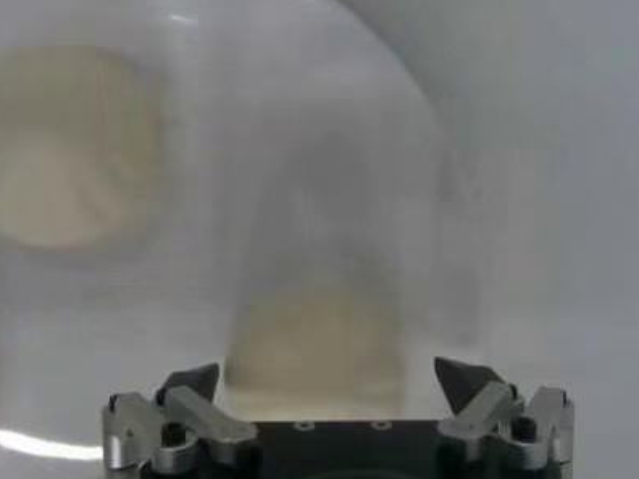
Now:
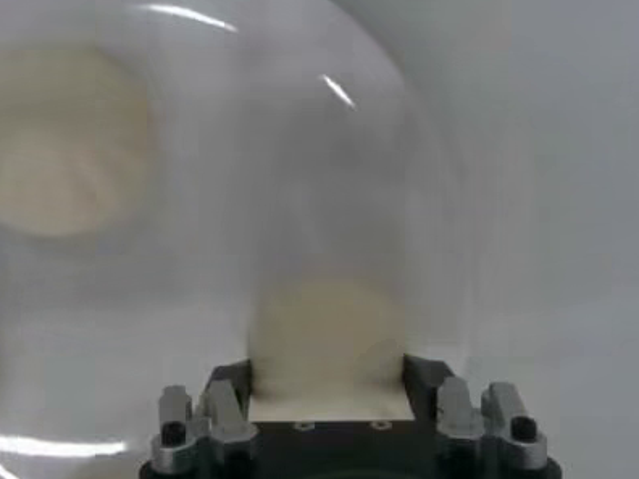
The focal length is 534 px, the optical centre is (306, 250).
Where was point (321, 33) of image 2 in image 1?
[333, 39]
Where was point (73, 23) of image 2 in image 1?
[78, 24]
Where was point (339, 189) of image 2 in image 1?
[348, 200]
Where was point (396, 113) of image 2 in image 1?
[408, 123]
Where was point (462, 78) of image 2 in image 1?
[476, 87]
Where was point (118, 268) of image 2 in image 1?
[119, 277]
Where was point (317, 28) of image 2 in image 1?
[329, 33]
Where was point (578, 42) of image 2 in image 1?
[596, 53]
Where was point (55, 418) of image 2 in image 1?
[50, 431]
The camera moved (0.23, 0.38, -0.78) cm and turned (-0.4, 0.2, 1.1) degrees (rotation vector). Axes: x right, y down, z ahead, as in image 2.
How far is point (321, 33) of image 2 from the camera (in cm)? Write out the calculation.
Same point in image 1: (333, 39)
Lens distortion: small
Corrected for the turn = (333, 39) rotated by (0.4, -0.2, -1.1) degrees = (327, 34)
Shift in x = 327 − 321 = 6 px, too small to triangulate
Depth ≈ 24.4 cm
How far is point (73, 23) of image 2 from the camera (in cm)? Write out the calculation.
Same point in image 1: (78, 24)
Lens distortion: small
Corrected for the turn = (78, 24) rotated by (0.4, -0.2, -1.1) degrees = (71, 24)
Shift in x = 71 − 73 = -2 px, too small to triangulate
Depth ≈ 22.9 cm
